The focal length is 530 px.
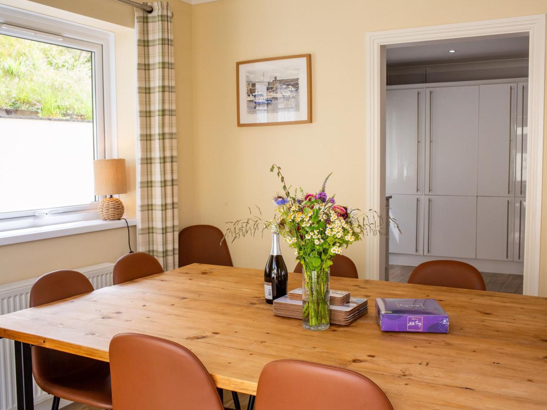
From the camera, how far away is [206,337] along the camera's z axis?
1787 millimetres

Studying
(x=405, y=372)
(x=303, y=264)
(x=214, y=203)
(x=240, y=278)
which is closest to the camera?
(x=405, y=372)

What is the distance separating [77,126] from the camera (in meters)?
3.59

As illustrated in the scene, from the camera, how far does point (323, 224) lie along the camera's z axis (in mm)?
1767

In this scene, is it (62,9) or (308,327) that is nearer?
(308,327)

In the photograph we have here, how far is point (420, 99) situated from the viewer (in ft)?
20.9

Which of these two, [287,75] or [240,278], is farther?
[287,75]

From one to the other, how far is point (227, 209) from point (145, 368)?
267 cm

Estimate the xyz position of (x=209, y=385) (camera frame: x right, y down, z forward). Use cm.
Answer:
(-17, 49, 145)

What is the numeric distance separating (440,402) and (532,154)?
231 cm

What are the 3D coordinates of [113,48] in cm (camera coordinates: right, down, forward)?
(-114, -111, 375)

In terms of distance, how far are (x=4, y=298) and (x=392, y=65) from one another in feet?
18.8

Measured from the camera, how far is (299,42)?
379 cm

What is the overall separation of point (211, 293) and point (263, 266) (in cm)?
166

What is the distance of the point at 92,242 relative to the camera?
131 inches

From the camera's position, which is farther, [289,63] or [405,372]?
[289,63]

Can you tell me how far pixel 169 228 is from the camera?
3.71m

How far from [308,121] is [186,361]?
2.58 metres

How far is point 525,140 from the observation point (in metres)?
5.92

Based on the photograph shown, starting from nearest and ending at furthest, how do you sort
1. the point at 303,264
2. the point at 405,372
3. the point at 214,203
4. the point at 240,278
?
1. the point at 405,372
2. the point at 303,264
3. the point at 240,278
4. the point at 214,203

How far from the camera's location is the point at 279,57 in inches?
151

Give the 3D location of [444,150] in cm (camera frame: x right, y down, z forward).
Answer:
(200, -64, 629)

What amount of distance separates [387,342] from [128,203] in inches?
100.0
